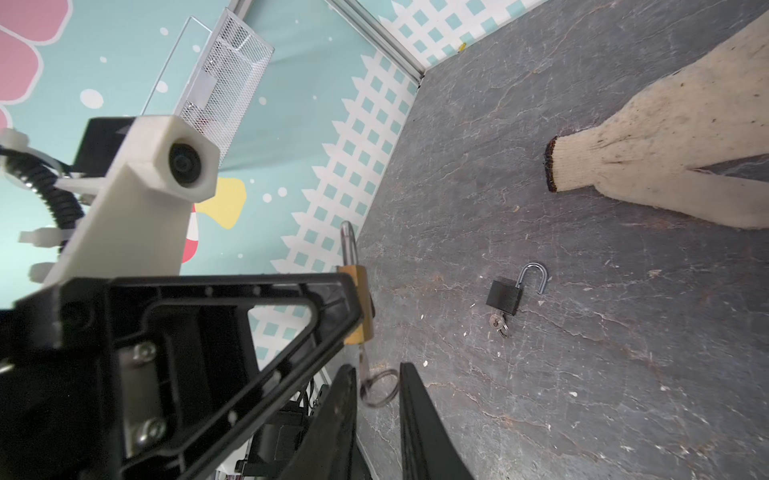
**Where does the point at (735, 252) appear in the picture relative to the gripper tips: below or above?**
above

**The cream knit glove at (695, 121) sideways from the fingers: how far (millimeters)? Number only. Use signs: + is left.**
-265

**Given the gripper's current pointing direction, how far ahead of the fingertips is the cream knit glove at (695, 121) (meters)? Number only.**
0.172

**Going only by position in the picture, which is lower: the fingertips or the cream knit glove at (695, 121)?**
the fingertips

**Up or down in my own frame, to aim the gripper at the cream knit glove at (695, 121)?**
up

